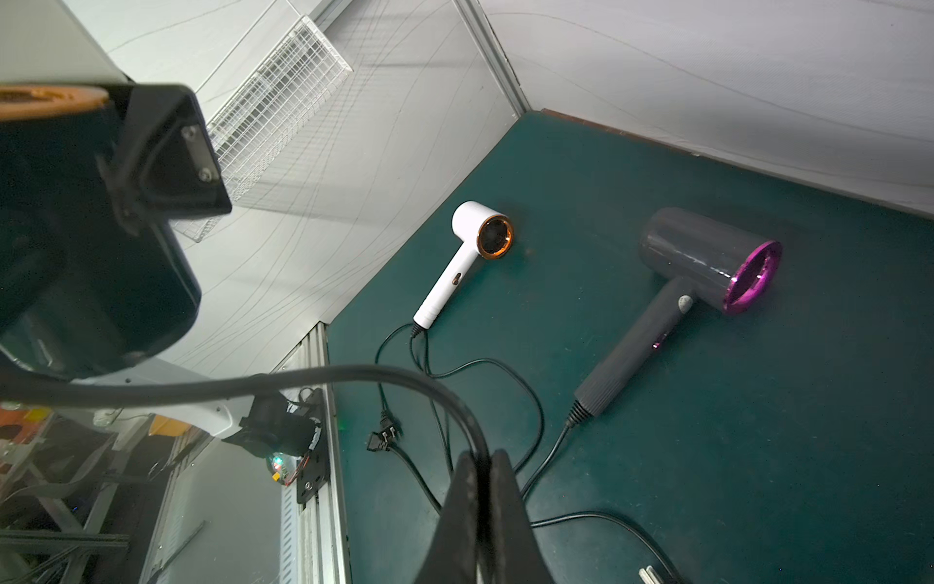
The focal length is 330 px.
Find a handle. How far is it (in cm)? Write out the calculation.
Pixel: (673, 301)
Edges: (583, 408), (690, 282)
Size in the image = sqrt((690 - 583)^2 + (408 - 282)^2) = 165 px
Real size: about 16.8 cm
Distance = focal length * real size / size in the image = 330 * 16.8 / 165 = 33.6 cm
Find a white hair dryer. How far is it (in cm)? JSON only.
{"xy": [481, 226], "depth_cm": 55.8}
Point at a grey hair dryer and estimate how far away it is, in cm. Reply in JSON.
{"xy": [718, 264], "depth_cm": 32.0}
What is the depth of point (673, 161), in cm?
49.8
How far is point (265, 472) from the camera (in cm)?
65.8
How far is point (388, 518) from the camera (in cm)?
45.3
